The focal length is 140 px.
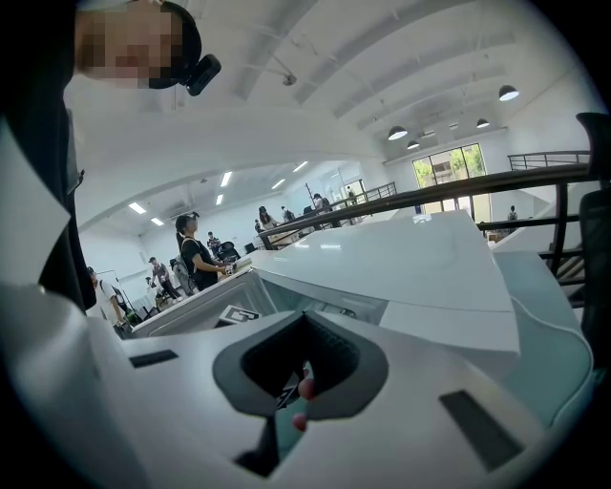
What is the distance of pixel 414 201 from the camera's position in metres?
0.631

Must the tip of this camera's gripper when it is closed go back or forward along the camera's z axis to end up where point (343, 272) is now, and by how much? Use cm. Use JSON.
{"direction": "forward", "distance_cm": 7.8}

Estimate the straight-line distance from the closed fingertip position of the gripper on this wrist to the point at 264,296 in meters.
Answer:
0.303

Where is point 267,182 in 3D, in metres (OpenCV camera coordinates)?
(-1.349, -2.124, 4.957)

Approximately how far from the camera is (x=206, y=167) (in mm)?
1841

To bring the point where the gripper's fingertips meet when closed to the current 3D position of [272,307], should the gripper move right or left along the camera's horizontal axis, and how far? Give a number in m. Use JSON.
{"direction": "left", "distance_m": 0.085}

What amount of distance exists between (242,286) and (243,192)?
5.197 m

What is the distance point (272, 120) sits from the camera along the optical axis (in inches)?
99.74

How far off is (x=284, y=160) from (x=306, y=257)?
299.3cm

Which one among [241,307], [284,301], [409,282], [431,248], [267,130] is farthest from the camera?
[267,130]

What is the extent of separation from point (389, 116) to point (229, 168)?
4876mm

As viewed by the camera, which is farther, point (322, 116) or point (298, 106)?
point (322, 116)

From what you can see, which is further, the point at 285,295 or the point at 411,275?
the point at 285,295

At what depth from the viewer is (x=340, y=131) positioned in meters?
3.870

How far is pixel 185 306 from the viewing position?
26.4cm

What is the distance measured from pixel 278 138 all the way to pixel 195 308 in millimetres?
3319

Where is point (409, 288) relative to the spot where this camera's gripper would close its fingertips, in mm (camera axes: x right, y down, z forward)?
(100, -11, 3)

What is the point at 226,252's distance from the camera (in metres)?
2.301

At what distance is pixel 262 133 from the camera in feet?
7.888

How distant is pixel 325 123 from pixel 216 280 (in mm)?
4633

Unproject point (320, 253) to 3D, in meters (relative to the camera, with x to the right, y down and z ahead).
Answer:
(0.031, 0.025, 0.289)

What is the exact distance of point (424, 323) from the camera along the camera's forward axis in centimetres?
7.4

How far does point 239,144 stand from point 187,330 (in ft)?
9.292

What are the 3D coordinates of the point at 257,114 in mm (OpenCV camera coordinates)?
(-976, -2608, 2319)

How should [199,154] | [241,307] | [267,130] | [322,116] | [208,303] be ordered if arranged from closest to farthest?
[208,303], [241,307], [199,154], [267,130], [322,116]

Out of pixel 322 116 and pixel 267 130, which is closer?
pixel 267 130

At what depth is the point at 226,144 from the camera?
2.011 m
